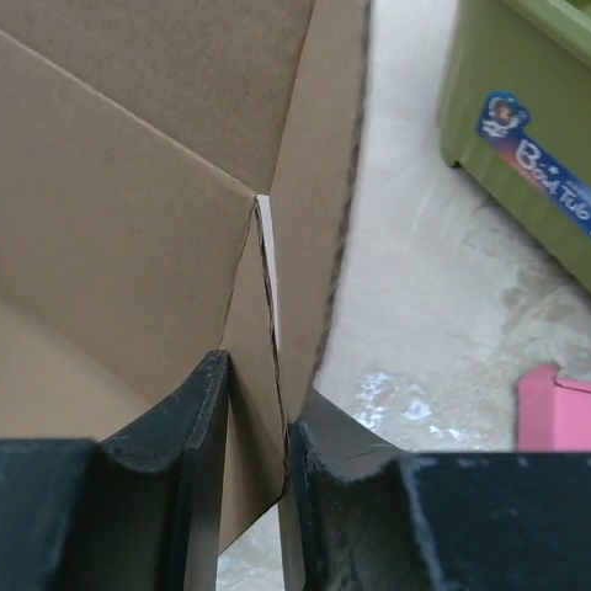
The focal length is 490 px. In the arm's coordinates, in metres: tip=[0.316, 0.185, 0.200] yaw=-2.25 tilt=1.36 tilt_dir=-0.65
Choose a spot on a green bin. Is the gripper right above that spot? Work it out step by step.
Green bin: pixel (575, 88)
Spot straight below the gripper: (247, 361)
Offset right in the image ~ 0.153 m
Offset up in the image ~ 0.146 m
Image right, in the arm's axes = (cos(yaw), sin(yaw)) = (cos(-2.25), sin(-2.25)) = (-0.628, -0.778)
Image up, in the arm's axes = (-sin(yaw), cos(yaw)) = (0.778, -0.628)
Move = offset right * image right + offset up * image up = 0.153 * (-0.628, -0.778) + 0.146 * (0.778, -0.628) = (0.018, -0.211) m
New position = tip + move = (0.316, 0.185) + (0.018, -0.211) = (0.334, -0.026) m
Distance to move = sqrt(0.018**2 + (-0.211)**2) = 0.212 m
Lined up (within 0.02 m)? 0.212 >= 0.02, so no
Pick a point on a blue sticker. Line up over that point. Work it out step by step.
Blue sticker: pixel (557, 165)
Spot straight below the gripper: (247, 361)
Offset right in the image ~ 0.163 m
Offset up in the image ~ 0.141 m
Image right, in the arm's axes = (cos(yaw), sin(yaw)) = (cos(-2.25), sin(-2.25)) = (-0.628, -0.778)
Image up, in the arm's axes = (-sin(yaw), cos(yaw)) = (0.778, -0.628)
Move = offset right * image right + offset up * image up = 0.163 * (-0.628, -0.778) + 0.141 * (0.778, -0.628) = (0.007, -0.215) m
New position = tip + move = (0.316, 0.185) + (0.007, -0.215) = (0.323, -0.030) m
Distance to move = sqrt(0.007**2 + (-0.215)**2) = 0.215 m
Already lined up (within 0.02 m)? 0.215 >= 0.02, so no
